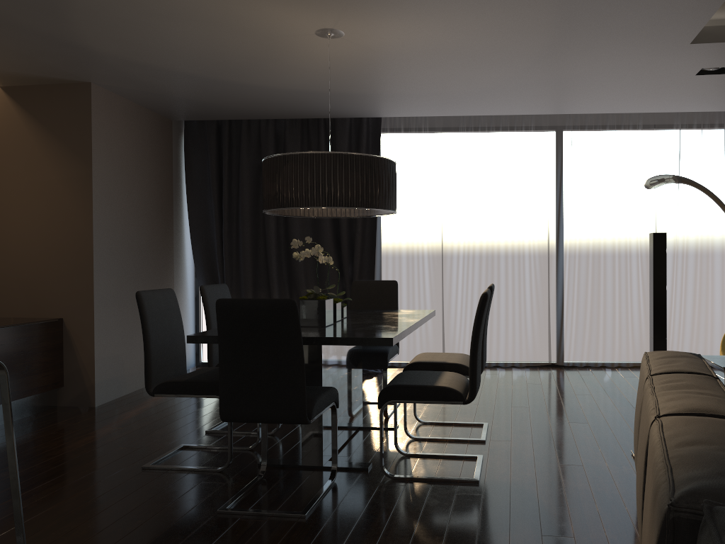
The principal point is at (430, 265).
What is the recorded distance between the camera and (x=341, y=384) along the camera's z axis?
373 cm

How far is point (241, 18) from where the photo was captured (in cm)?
354

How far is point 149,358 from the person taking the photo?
11.1ft

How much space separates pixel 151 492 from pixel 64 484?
502 mm

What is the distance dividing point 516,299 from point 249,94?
324 centimetres

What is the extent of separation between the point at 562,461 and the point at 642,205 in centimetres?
366

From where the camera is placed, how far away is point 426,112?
19.1 feet

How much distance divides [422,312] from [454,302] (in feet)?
6.89

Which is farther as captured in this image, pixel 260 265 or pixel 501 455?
pixel 260 265

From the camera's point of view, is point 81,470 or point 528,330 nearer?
point 81,470

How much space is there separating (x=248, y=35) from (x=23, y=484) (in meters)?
2.76

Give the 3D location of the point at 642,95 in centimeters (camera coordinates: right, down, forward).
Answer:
(179, -144, 525)

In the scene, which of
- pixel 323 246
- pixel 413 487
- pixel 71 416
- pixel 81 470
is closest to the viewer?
pixel 413 487

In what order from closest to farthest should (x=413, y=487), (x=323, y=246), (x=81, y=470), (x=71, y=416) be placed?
(x=413, y=487) < (x=81, y=470) < (x=71, y=416) < (x=323, y=246)

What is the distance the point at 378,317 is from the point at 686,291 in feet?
12.6

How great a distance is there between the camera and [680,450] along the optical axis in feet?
4.92

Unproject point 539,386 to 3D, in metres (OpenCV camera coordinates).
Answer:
(0.96, 1.06, 5.50)

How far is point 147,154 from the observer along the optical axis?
5633 mm

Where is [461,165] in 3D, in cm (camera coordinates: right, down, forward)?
(31, -103, 639)

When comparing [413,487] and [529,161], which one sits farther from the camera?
[529,161]

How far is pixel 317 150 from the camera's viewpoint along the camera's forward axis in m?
6.30

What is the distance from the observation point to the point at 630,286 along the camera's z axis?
6.43m

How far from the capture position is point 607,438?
12.8ft
